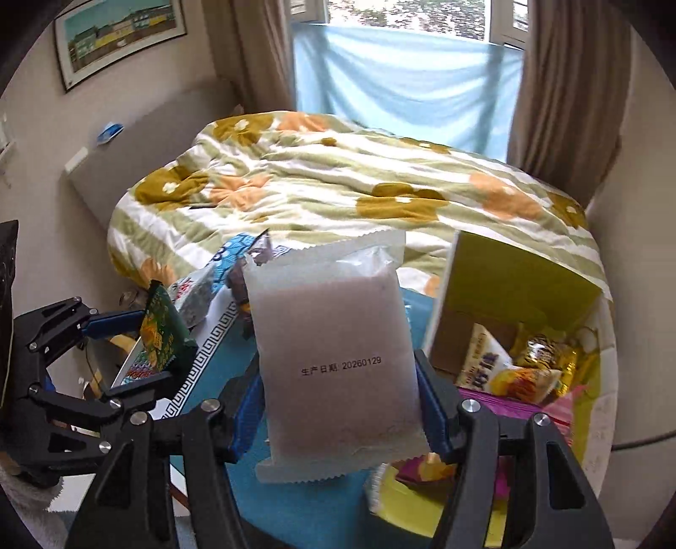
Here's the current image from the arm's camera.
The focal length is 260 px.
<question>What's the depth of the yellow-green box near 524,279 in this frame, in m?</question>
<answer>0.274 m.</answer>
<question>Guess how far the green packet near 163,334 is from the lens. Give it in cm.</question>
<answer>12.1 cm.</answer>
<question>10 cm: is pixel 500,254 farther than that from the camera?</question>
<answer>Yes.</answer>
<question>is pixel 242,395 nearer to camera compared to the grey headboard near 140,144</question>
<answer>Yes.</answer>
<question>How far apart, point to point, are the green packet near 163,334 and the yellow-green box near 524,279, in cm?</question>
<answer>37.5 cm.</answer>
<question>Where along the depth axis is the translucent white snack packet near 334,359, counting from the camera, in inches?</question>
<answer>3.0 in.</answer>
